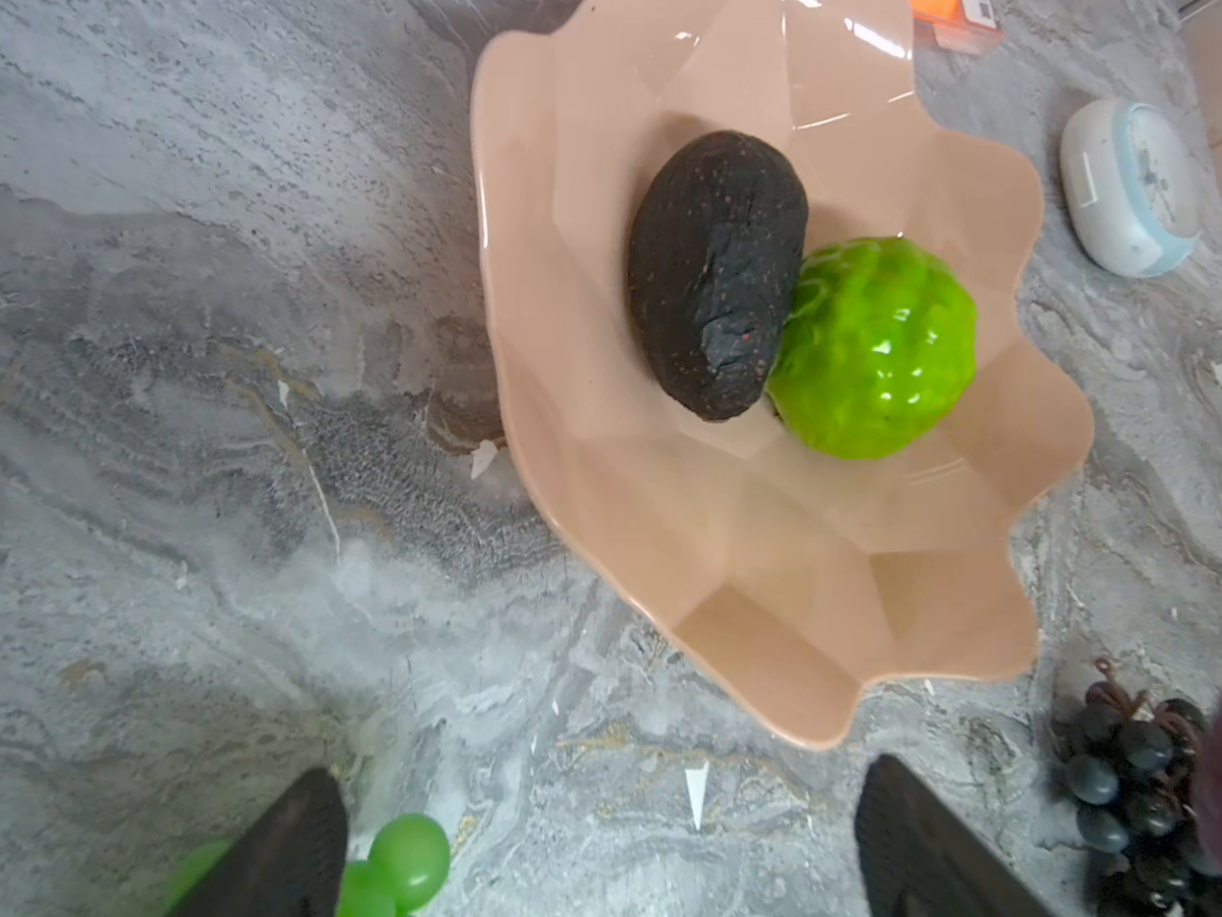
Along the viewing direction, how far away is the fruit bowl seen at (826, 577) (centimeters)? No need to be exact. That's 24 cm.
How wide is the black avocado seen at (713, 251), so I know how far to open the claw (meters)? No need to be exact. The black avocado seen at (713, 251): about 0.06 m.
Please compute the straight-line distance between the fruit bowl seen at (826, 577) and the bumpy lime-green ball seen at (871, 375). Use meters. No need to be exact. Looks like 0.07 m.
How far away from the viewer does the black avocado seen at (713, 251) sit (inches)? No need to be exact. The depth is 8 in.
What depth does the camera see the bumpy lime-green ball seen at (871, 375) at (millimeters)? The bumpy lime-green ball seen at (871, 375) sits about 222 mm away.
